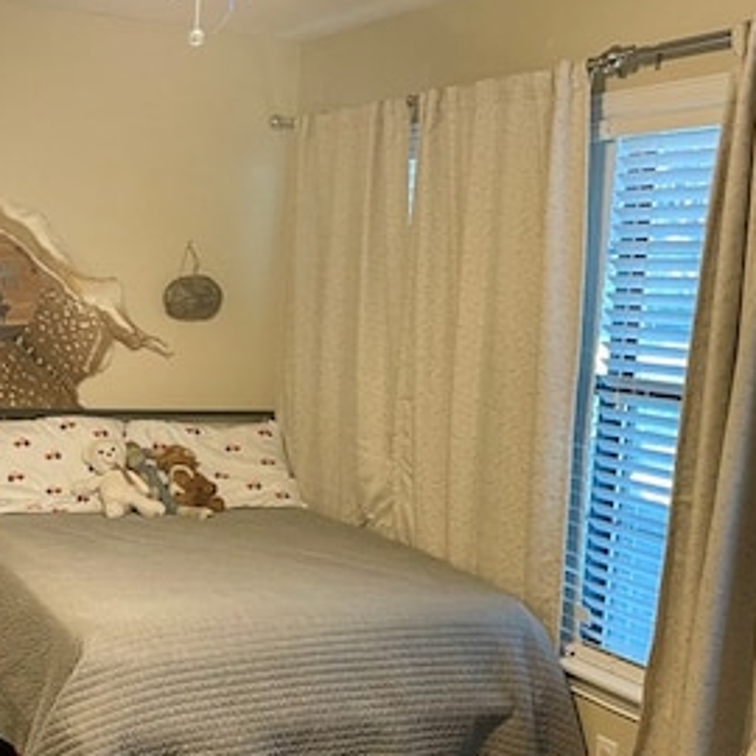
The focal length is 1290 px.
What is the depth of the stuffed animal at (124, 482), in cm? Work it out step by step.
Endpoints: (79, 488), (164, 488)
Physical size ≈ 28.6 cm
Size in pixels = 164 − 79 = 85 px
Depth = focal length × physical size / size in pixels = 1290 × 28.6 / 85 = 434.0 cm
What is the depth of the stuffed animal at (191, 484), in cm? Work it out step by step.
Endpoints: (171, 445), (203, 515)
Physical size ≈ 26.3 cm
Size in pixels = √((203 − 171)² + (515 − 445)²) = 77 px
Depth = focal length × physical size / size in pixels = 1290 × 26.3 / 77 = 440.6 cm
